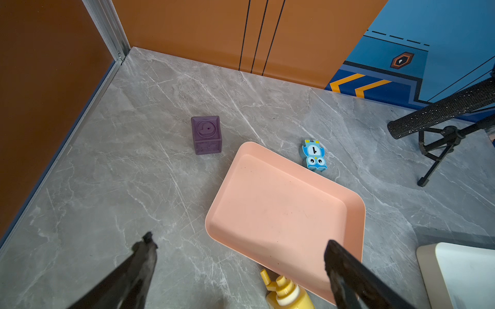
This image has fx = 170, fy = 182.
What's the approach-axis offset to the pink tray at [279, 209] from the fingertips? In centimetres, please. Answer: 19.7
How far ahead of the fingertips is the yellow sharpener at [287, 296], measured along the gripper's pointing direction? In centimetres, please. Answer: 5.8
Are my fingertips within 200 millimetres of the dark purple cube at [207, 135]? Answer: no
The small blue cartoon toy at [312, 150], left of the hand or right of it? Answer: right
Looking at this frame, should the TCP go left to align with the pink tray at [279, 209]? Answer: no
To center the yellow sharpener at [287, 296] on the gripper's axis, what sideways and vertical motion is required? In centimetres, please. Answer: right by 5.9 and down by 17.0
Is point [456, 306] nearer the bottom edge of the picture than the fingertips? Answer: yes
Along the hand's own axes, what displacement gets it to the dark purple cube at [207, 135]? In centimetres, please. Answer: left by 6.8, down by 3.7 and forward by 24.9
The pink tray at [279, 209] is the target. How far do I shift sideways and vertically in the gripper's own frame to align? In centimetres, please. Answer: right by 7.4 and down by 16.5
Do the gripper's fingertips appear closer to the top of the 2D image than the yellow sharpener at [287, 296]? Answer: yes
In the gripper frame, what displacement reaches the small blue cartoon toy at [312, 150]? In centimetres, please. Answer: right by 15.8, down by 8.8 and forward by 29.0
